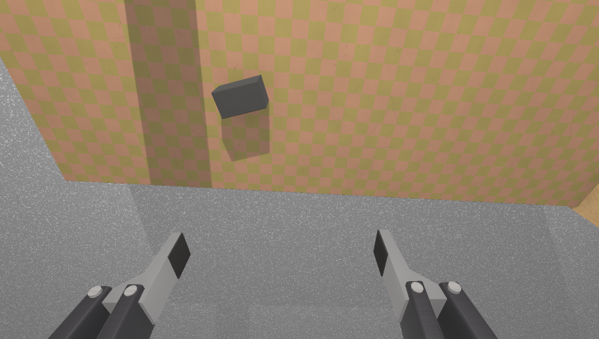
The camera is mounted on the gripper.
Q1. Which lies at a shorter distance from the camera: point 328,202 or the block at 241,97?
A1. The block at 241,97.

Q2. Check whether the distance from the camera to point 367,329 is below 6 meters. Answer yes or no.
A2. Yes.

Q3. depth from camera for point 551,275
A3. 1.94 meters.

Q4. Report the depth value at point 265,209.
A4. 1.52 meters.

